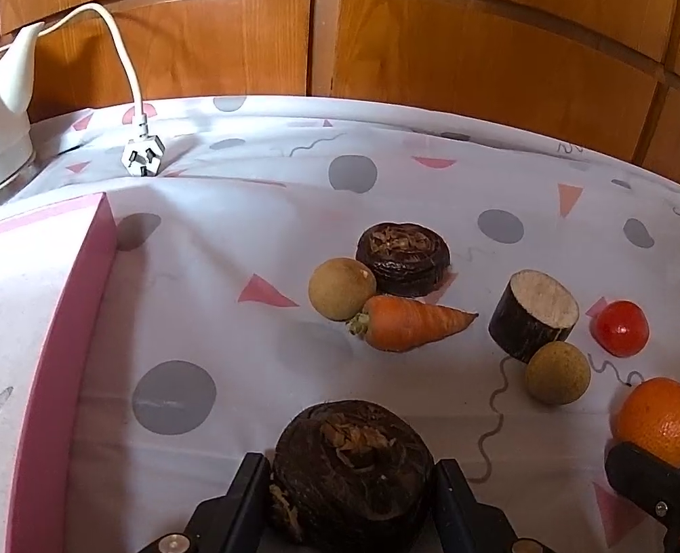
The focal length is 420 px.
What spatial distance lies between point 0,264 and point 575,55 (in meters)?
0.516

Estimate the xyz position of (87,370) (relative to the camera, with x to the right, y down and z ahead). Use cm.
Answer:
(-9.5, 3.1, 13.3)

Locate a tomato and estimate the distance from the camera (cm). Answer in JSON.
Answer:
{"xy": [620, 328], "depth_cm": 16.7}

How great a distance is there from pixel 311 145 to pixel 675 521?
32.8cm

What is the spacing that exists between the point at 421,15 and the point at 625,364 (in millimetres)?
344

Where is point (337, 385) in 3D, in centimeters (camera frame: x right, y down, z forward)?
(-0.1, 3.8, 14.1)

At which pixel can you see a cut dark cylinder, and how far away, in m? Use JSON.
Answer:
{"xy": [534, 315], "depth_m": 0.153}

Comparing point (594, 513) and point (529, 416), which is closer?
point (594, 513)

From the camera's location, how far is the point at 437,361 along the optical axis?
0.516 feet

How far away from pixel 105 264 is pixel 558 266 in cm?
24.8

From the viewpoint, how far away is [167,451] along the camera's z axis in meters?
0.112

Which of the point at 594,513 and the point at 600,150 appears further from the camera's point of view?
the point at 600,150

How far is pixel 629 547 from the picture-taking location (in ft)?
0.302

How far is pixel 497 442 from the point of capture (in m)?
0.128

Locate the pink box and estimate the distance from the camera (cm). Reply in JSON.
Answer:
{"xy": [60, 359], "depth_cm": 11.2}

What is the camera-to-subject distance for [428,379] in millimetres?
149

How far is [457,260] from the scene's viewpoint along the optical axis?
0.720 feet

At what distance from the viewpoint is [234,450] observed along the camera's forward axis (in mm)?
115

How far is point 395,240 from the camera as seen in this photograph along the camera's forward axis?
0.616 ft

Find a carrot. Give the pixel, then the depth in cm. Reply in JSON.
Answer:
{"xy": [411, 322], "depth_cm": 15.5}
